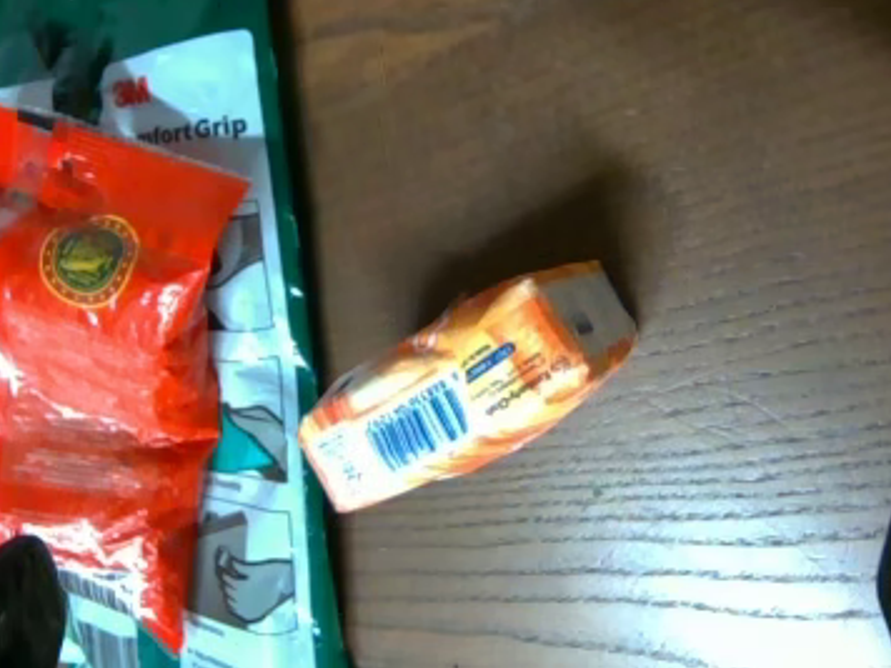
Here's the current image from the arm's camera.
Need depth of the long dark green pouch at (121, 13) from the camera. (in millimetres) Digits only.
251
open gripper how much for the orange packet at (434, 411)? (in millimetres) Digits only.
33
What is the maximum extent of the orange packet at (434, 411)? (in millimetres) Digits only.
83
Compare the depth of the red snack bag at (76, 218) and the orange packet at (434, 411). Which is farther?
red snack bag
